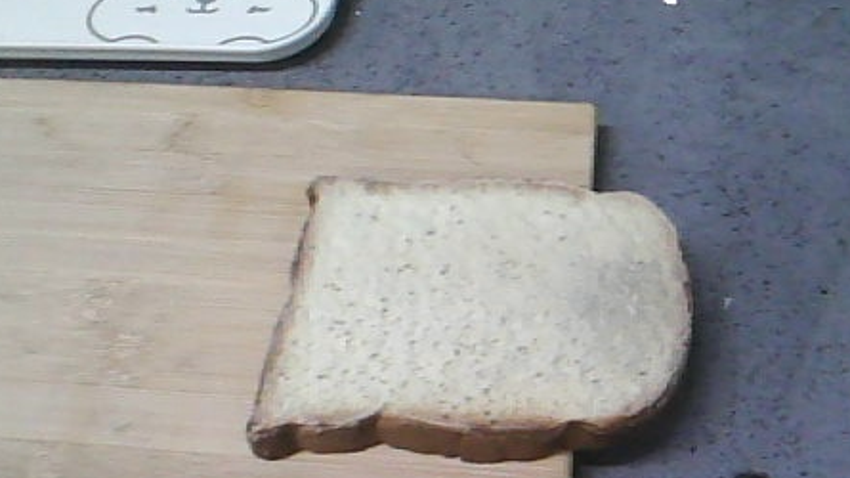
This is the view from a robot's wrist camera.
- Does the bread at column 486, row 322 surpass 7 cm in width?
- Yep
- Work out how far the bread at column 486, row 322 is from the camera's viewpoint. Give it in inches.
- About 12.3 in from the camera.
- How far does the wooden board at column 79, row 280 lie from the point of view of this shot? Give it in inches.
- The camera is 14.0 in from the wooden board at column 79, row 280.
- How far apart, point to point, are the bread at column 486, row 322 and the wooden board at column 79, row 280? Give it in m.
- Around 0.158 m.
